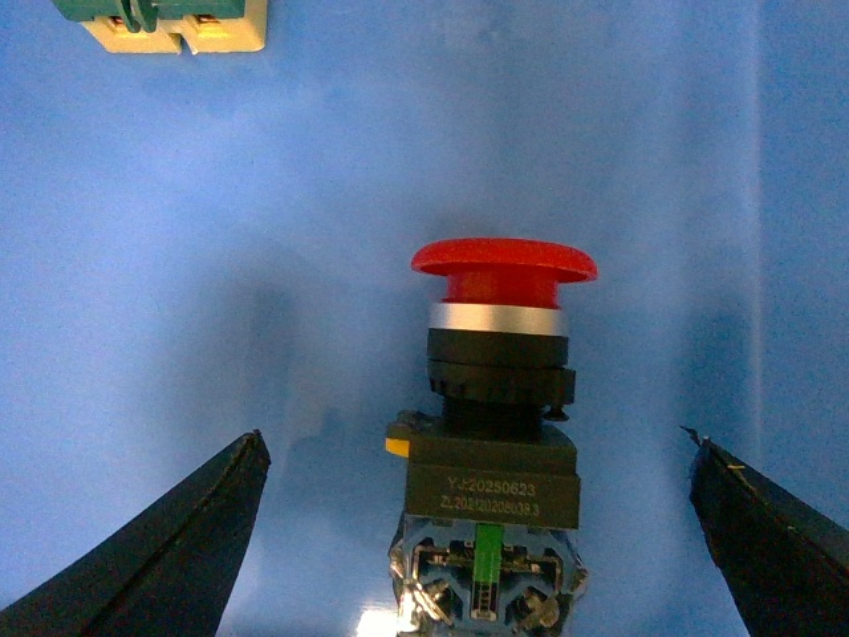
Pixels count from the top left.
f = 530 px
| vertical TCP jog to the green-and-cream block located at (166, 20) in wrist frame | up: 7.0 centimetres |
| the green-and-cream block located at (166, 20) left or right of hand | left |
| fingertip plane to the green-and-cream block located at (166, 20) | 7.0 centimetres |
